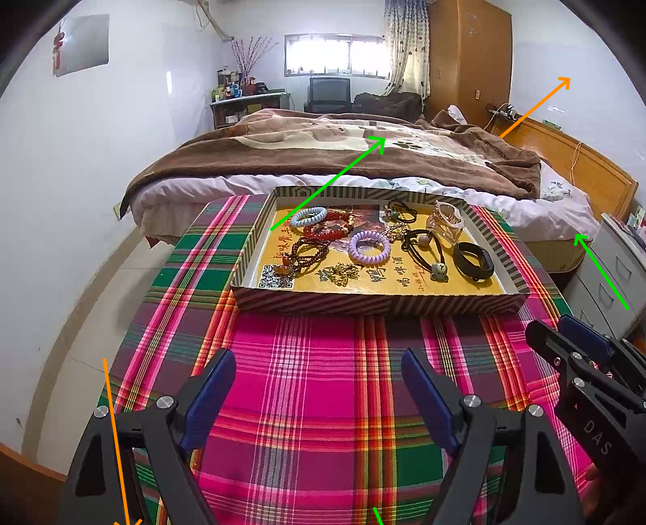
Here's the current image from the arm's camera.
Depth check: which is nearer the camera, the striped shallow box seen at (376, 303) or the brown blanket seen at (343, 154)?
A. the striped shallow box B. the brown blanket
A

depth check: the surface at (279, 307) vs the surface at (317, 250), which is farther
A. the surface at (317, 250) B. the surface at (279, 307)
A

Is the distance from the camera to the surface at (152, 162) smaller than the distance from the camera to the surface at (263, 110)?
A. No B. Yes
B

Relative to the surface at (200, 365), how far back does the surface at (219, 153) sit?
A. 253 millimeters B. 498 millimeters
B

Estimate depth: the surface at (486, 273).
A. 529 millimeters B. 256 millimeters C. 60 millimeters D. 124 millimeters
B

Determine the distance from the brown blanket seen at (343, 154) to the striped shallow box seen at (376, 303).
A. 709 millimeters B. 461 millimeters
A

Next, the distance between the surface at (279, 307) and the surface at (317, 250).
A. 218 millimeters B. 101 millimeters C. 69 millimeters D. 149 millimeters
B

